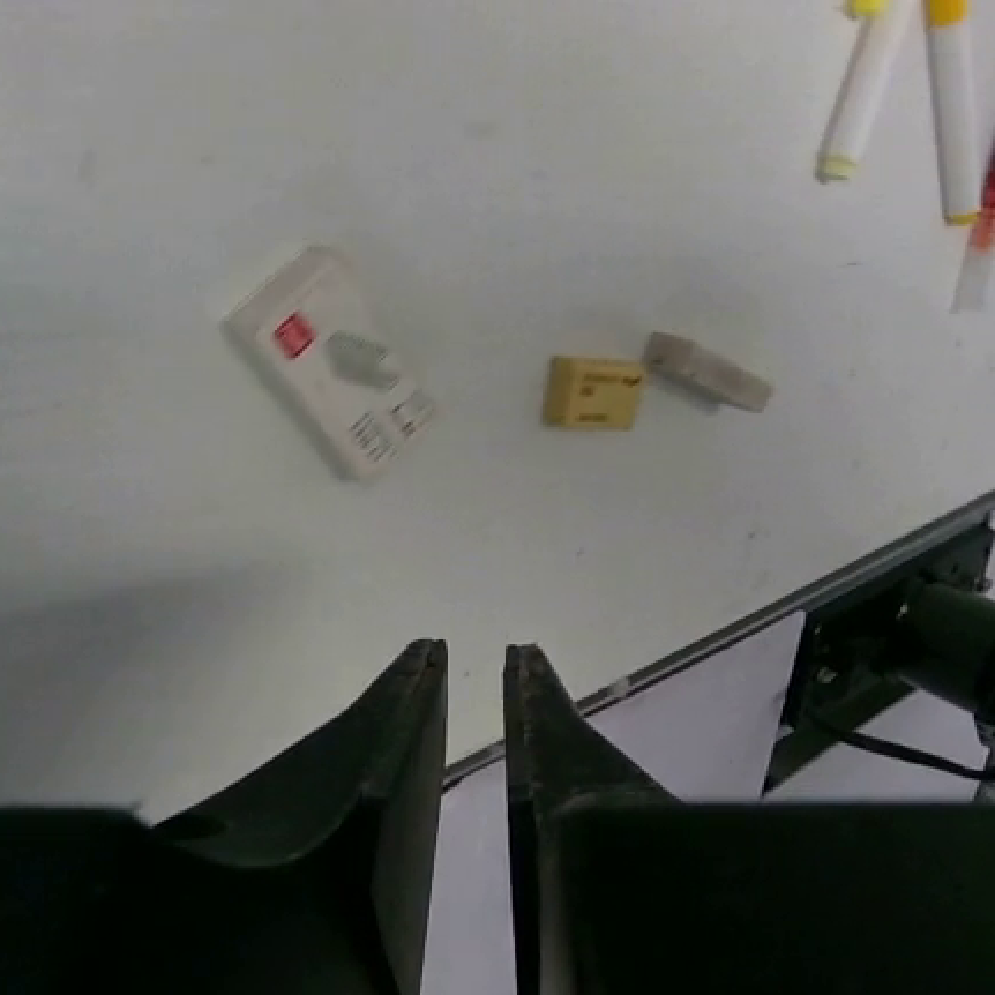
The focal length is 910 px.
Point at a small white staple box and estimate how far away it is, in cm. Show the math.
Location: (305, 331)
Edge pixels: (272, 280), (407, 447)
Size in pixels = √((407 - 272)² + (447 - 280)²) = 215 px
True size ≈ 5.4 cm
Depth = focal length · true size / size in pixels = 910 · 5.4 / 215 = 22.9 cm
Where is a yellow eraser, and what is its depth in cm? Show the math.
Location: (594, 391)
Edge pixels: (592, 427), (596, 357)
Size in pixels = √((596 - 592)² + (427 - 357)²) = 70 px
True size ≈ 2.2 cm
Depth = focal length · true size / size in pixels = 910 · 2.2 / 70 = 28.6 cm
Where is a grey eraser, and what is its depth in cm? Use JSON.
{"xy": [675, 356], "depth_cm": 30.7}
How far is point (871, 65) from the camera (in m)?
0.328
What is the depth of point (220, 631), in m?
0.248
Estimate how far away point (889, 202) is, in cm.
38.0
